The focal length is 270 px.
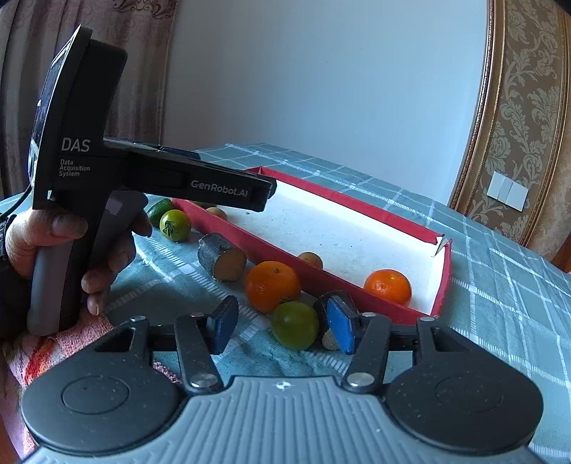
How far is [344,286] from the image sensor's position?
0.20m

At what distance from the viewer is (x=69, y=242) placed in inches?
4.79

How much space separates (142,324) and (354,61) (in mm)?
962

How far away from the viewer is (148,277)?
21.4 cm

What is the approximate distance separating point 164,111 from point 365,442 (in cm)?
127.9

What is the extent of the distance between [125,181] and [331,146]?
871 mm

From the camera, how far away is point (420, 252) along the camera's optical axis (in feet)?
1.09

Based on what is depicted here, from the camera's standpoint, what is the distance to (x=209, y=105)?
3.201ft

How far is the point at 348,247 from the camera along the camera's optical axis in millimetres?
318

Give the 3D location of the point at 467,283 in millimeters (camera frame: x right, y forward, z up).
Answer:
(246, 292, -60)

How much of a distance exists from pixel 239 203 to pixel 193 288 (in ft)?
0.35

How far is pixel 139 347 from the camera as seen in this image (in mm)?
66

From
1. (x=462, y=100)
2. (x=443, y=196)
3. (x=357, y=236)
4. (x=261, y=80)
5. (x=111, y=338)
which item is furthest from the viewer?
(x=261, y=80)

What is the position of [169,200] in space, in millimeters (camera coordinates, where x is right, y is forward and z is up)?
(-132, 290, 44)

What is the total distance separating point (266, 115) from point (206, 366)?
999 millimetres

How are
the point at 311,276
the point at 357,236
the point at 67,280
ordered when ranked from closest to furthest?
the point at 67,280 → the point at 311,276 → the point at 357,236

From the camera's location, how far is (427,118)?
730 mm

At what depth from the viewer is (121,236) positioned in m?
0.16

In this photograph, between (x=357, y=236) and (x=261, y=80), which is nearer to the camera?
(x=357, y=236)

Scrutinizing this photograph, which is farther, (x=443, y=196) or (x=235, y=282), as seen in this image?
(x=443, y=196)

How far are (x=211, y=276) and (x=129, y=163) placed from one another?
127mm

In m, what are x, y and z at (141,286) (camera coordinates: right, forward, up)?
(-0.121, 0.203, -0.041)

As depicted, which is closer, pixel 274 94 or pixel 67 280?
pixel 67 280
